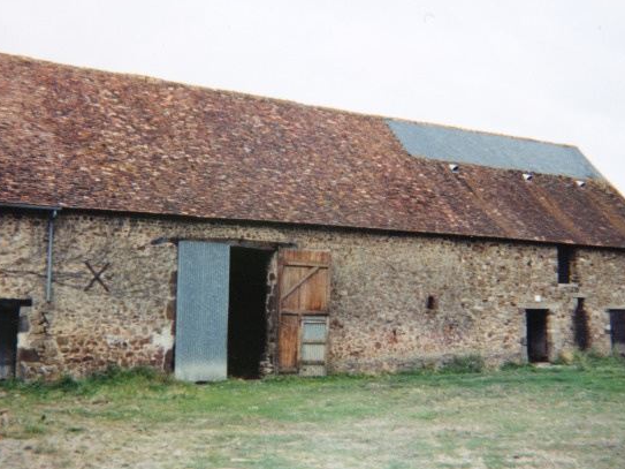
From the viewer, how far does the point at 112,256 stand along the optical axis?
13600mm

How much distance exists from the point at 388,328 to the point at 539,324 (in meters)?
6.31

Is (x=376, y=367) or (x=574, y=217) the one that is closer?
(x=376, y=367)

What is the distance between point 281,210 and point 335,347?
3621 millimetres

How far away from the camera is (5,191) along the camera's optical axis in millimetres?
12757

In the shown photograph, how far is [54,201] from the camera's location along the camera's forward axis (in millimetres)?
13068

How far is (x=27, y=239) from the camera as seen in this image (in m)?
12.9

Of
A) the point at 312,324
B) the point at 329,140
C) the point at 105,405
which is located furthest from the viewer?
the point at 329,140

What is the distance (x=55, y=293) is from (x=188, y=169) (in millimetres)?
4242

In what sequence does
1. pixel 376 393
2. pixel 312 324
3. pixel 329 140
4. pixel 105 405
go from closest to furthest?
pixel 105 405, pixel 376 393, pixel 312 324, pixel 329 140

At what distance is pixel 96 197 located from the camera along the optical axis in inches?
533

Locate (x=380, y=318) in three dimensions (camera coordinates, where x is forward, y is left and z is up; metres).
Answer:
(16.36, -1.74, -2.15)

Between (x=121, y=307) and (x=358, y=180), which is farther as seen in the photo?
(x=358, y=180)

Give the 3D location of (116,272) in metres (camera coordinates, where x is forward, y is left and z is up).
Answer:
(13.61, 4.13, -0.80)

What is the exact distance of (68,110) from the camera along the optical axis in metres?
15.7

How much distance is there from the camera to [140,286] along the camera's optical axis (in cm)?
1382

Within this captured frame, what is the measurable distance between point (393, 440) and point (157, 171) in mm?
9096

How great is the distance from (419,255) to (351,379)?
392 centimetres

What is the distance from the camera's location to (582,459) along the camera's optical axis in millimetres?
7298

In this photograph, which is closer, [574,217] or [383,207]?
[383,207]

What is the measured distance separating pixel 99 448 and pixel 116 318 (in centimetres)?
604

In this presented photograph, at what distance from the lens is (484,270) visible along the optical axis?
17997 millimetres

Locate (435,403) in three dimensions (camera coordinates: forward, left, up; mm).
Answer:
(11540, -2234, -3068)
